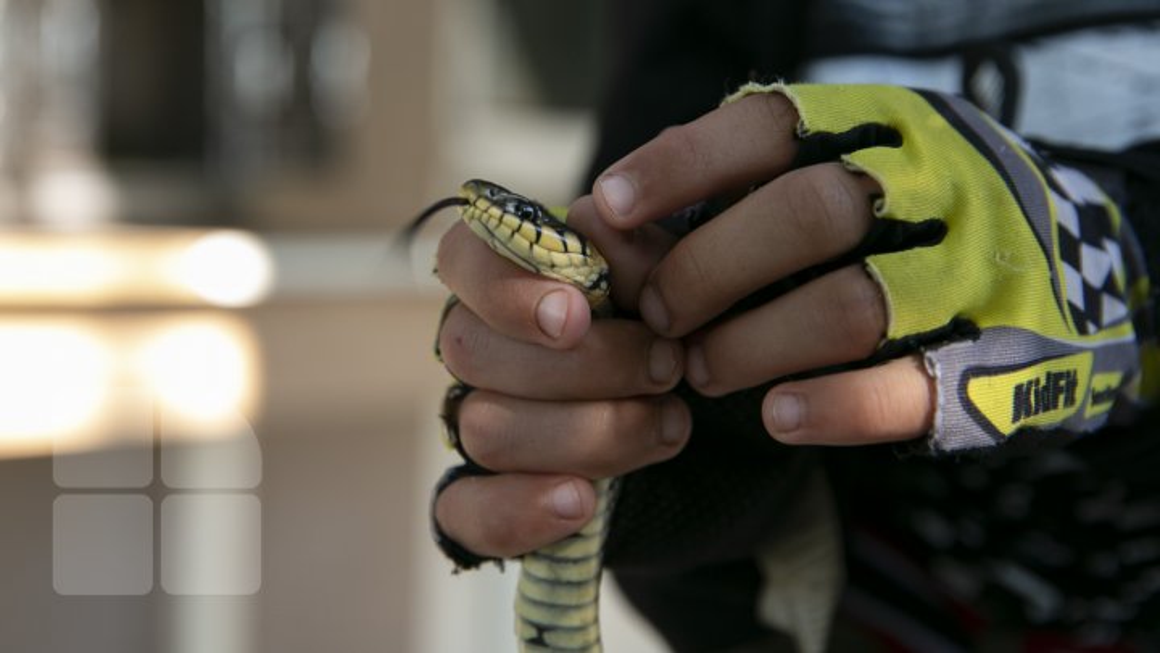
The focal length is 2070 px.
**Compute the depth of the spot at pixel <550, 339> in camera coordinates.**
~39 centimeters

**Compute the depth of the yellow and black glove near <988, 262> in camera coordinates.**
~39 centimeters

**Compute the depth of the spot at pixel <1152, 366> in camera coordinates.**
~47 centimeters

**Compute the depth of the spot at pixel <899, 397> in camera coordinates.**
~37 centimeters

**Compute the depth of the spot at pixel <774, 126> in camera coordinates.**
~38 centimeters

